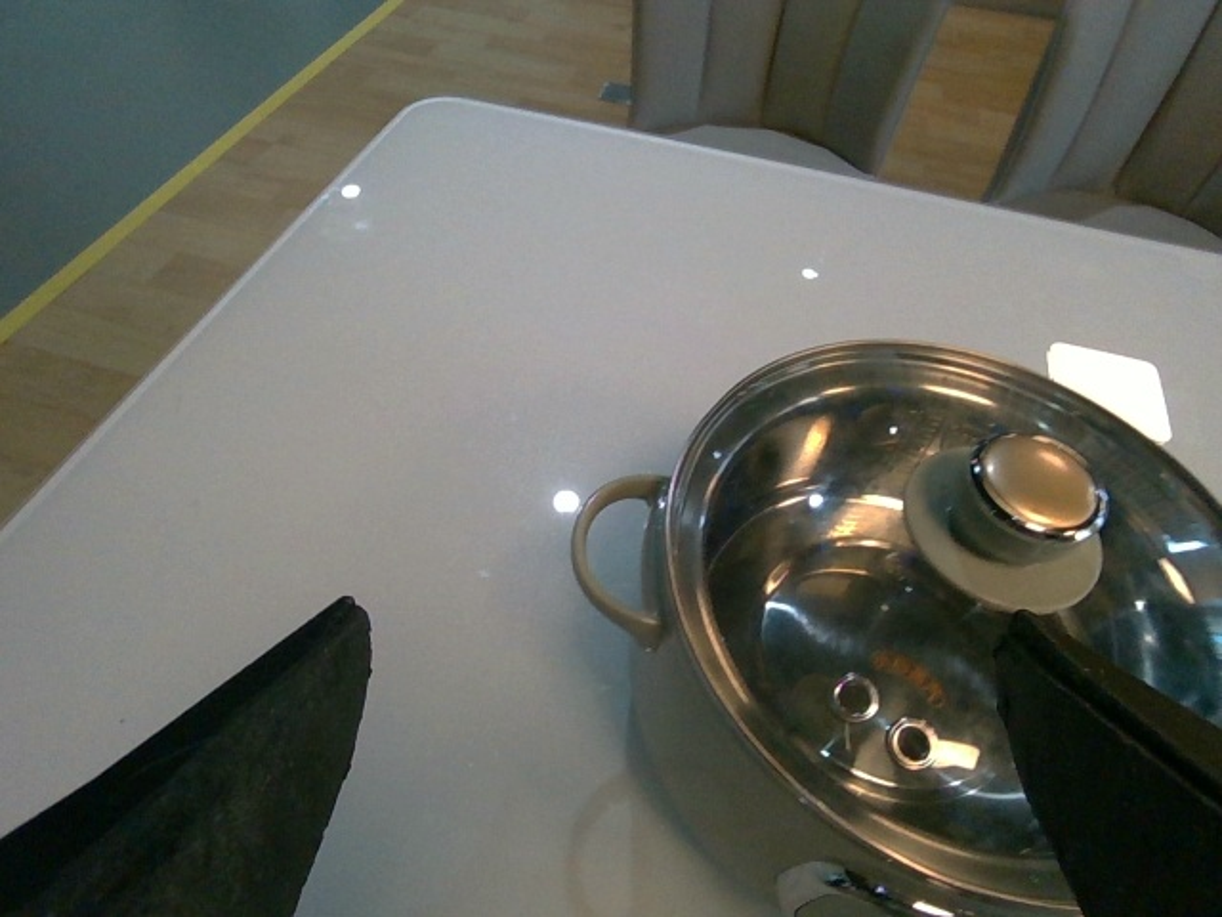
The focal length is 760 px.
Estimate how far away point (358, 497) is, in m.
0.472
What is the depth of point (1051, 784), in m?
0.090
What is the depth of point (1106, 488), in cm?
34.1
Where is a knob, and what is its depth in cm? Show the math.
Location: (1037, 484)
Endpoints: (1001, 608), (1010, 434)
Size in pixels = sqrt((1010 - 1001)^2 + (608 - 434)^2) = 174 px
Real size: about 6.0 cm
Distance from the camera = focal length * real size / size in pixels = 760 * 6.0 / 174 = 26.2 cm
